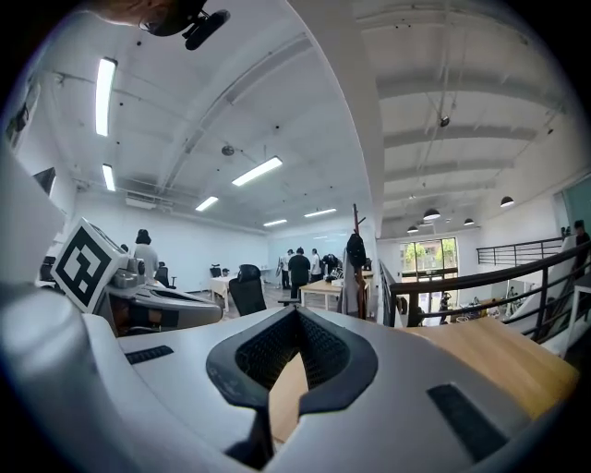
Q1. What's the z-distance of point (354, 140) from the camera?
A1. 247.0 centimeters.

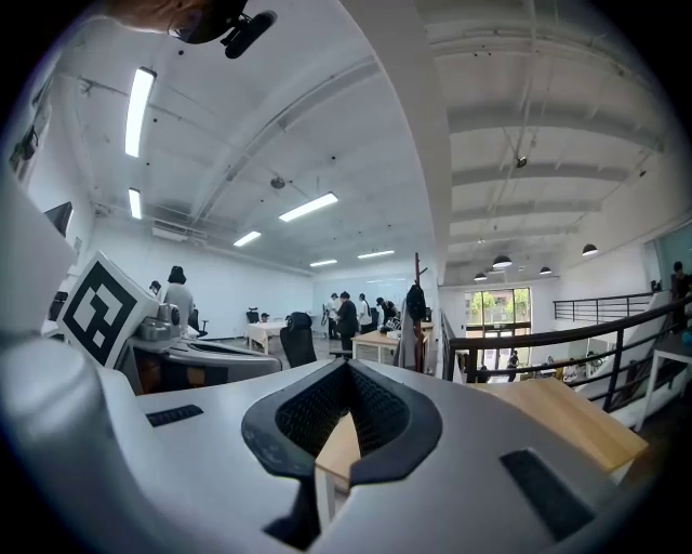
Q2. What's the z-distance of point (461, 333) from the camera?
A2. 521.2 centimeters.

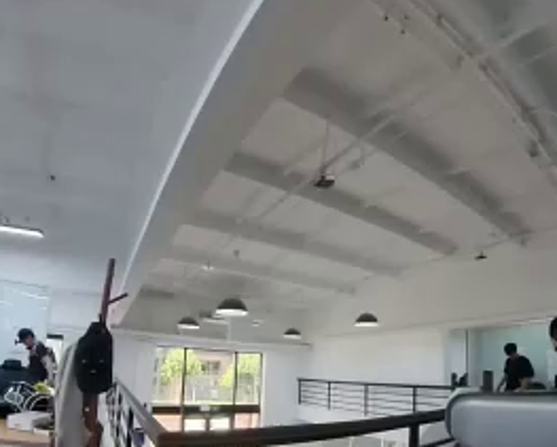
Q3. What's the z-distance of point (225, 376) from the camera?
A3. 627.9 centimeters.

